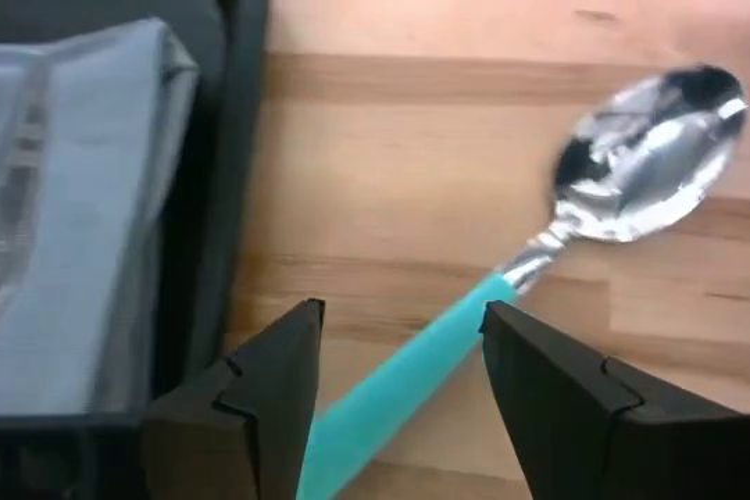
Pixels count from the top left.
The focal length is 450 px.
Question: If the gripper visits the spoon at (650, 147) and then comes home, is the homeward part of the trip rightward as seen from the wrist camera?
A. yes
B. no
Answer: B. no

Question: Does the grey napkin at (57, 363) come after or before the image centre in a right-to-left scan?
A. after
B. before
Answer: A. after

